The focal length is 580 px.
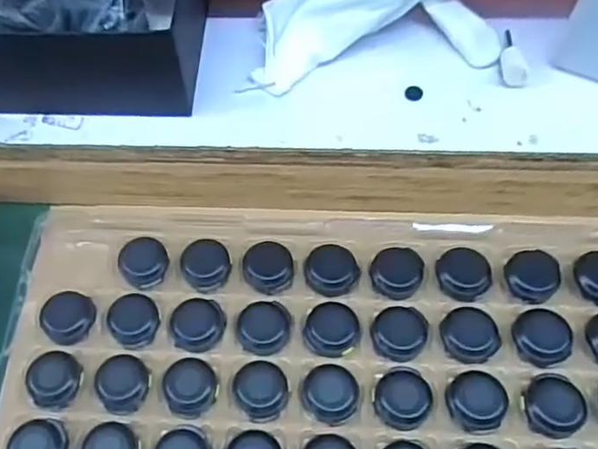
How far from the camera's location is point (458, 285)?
0.34m

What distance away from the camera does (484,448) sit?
0.944 ft

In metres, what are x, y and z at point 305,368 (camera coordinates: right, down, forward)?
(0.003, 0.077, 0.310)

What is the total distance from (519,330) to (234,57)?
22.4 centimetres

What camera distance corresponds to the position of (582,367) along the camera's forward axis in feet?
1.02

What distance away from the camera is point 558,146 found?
323 millimetres

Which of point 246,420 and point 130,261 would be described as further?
point 130,261

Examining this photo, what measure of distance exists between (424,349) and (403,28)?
0.612ft

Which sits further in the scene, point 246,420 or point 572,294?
point 572,294

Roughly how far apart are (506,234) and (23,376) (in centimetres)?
28.4

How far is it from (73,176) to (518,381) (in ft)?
0.90

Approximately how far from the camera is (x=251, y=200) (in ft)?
1.18

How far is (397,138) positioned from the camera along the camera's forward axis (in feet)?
1.06

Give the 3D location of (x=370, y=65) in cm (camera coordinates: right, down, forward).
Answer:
(4.0, -9.0, 34.8)

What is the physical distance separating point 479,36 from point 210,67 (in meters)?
0.15

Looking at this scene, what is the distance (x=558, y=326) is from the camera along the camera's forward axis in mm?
322

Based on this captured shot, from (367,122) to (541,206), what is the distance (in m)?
0.12

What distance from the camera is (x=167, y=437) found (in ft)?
0.95

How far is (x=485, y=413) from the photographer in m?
0.30

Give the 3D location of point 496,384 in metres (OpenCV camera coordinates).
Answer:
(0.100, 0.082, 0.303)
